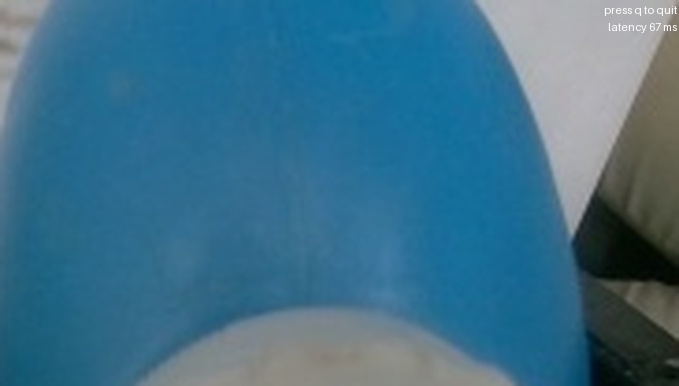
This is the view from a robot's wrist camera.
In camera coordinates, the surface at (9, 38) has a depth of thirty centimetres.
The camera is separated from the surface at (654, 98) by forty-eight centimetres.
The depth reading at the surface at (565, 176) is thirty-four centimetres.
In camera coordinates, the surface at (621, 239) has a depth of fifty-five centimetres.
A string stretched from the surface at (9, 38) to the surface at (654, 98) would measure thirty-four centimetres.
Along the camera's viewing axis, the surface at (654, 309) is fifty-two centimetres out.
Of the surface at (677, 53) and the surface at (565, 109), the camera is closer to the surface at (565, 109).
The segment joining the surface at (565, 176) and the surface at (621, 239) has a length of twenty-four centimetres.
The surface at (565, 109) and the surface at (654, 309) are twenty-three centimetres apart.
